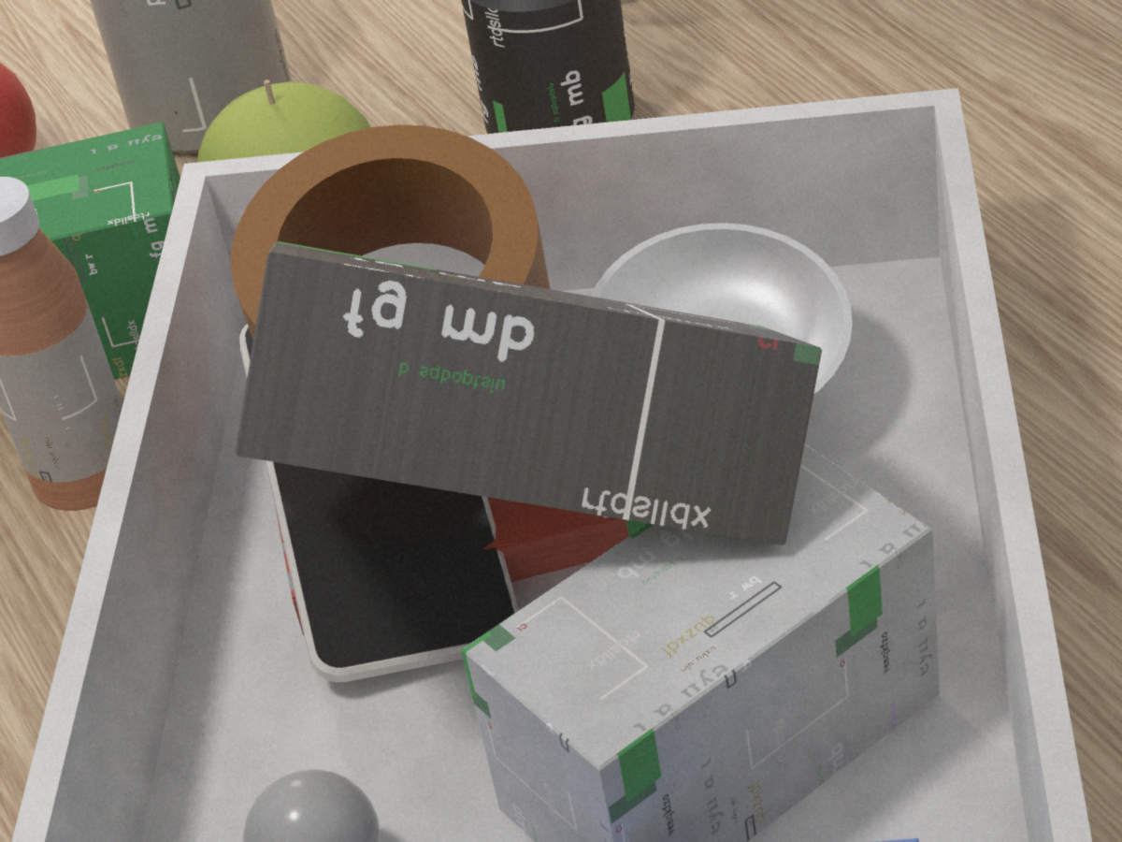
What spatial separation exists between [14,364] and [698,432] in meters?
0.277

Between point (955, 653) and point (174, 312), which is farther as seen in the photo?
point (174, 312)

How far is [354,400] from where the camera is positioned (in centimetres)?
67.7

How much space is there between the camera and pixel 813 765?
71.9 centimetres

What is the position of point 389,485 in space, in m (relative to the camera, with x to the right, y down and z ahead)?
(-0.060, 0.022, 0.814)

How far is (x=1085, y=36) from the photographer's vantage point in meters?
1.021

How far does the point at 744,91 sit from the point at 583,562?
0.972ft

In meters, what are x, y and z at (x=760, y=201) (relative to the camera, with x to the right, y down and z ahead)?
(0.077, -0.085, 0.901)

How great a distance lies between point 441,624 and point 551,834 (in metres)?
0.102

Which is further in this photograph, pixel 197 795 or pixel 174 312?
pixel 174 312

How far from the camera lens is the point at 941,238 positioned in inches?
35.28

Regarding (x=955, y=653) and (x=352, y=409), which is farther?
(x=955, y=653)

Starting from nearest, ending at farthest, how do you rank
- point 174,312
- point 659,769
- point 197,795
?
point 659,769 < point 197,795 < point 174,312

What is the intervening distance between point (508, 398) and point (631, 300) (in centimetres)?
18.7

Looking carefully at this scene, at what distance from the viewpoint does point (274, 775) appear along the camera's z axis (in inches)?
30.02

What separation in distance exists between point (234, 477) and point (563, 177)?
17.1 cm

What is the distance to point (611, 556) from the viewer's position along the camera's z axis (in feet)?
2.324

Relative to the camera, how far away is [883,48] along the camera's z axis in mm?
1036

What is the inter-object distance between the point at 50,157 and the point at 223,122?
0.231ft

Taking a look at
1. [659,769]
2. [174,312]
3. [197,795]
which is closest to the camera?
[659,769]

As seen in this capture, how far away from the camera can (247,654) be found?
805mm

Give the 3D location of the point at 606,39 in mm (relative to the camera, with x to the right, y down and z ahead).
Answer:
(19, -160, 973)

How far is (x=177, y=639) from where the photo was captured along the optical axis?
2.655ft
